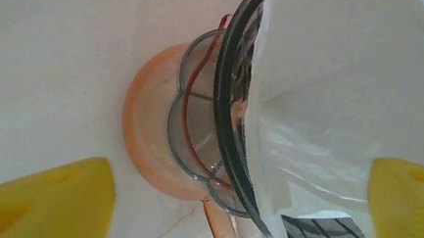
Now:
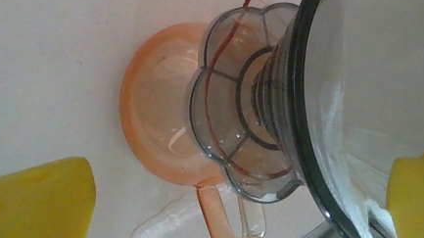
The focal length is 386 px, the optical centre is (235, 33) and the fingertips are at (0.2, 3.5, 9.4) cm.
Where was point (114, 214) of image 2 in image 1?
[129, 230]
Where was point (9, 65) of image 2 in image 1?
[19, 102]
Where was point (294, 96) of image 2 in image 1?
[220, 119]
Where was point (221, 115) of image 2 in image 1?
[202, 134]
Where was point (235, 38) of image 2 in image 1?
[210, 61]
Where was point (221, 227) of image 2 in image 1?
out of view
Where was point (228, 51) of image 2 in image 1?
[204, 73]
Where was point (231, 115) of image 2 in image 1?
[212, 134]
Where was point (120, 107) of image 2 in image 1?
[124, 131]
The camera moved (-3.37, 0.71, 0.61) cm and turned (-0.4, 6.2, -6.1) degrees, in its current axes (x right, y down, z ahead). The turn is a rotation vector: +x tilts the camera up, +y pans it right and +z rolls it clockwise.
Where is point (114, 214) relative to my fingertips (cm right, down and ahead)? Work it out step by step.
Same point in image 1: (129, 230)
Lens distortion: small
With the camera's turn undone = (129, 230) rotated by (0.4, -6.2, 6.1) degrees = (62, 219)
Parallax in x = 62 - 114 = -52 px
Pixels from centre = 62 - 235 = -173 px
Depth = (focal length × move right - pixels from centre × move ahead) / parallax = (386 × (-3.37) - (-173) × 0.61) / (-52) = (-1300.82 - (-105.53)) / (-52) = -1195.29 / (-52) = 23.0 cm
Right of the camera = (x - centre x) × depth / focal length = (114 - 235) × 23.0 / 386 = -7.2 cm
Down from the camera = (y - centre y) × depth / focal length = (214 - 33) × 23.0 / 386 = 10.8 cm
From the fingertips = (right, down, depth) - fingertips = (-7.2, 10.8, 23.0) - (0.2, 3.5, 9.4) = (-7.4, 7.3, 13.6) cm
Would the fingertips close on that exact spot? no
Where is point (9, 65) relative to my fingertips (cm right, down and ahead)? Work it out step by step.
Same point in image 1: (19, 102)
Lens distortion: small
With the camera's turn undone = (19, 102) rotated by (0.4, -6.2, 6.1) degrees = (-46, 77)
Parallax in x = -46 - 9 = -55 px
Pixels from centre = -46 - 235 = -281 px
Depth = (focal length × move right - pixels from centre × move ahead) / parallax = (386 × (-3.37) - (-281) × 0.61) / (-55) = (-1300.82 - (-171.41)) / (-55) = -1129.41 / (-55) = 20.5 cm
Right of the camera = (x - centre x) × depth / focal length = (9 - 235) × 20.5 / 386 = -12.0 cm
Down from the camera = (y - centre y) × depth / focal length = (65 - 33) × 20.5 / 386 = 1.7 cm
From the fingertips = (right, down, depth) - fingertips = (-12.0, 1.7, 20.5) - (0.2, 3.5, 9.4) = (-12.2, -1.8, 11.1) cm
Would the fingertips close on that exact spot? no
